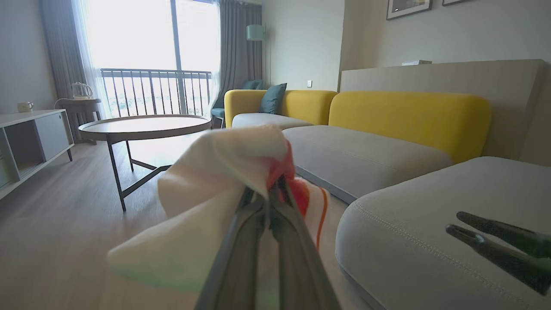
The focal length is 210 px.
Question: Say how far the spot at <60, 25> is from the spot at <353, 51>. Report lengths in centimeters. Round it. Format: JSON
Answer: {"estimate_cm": 330}

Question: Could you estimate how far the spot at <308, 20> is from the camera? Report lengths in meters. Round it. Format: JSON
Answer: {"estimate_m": 2.54}

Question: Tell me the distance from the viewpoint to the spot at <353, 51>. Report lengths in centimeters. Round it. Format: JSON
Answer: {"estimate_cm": 228}

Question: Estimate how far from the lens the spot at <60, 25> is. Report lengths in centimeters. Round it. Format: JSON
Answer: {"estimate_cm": 226}

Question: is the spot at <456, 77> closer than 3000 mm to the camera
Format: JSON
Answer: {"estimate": true}

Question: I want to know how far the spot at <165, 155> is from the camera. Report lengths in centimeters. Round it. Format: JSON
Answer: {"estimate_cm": 205}

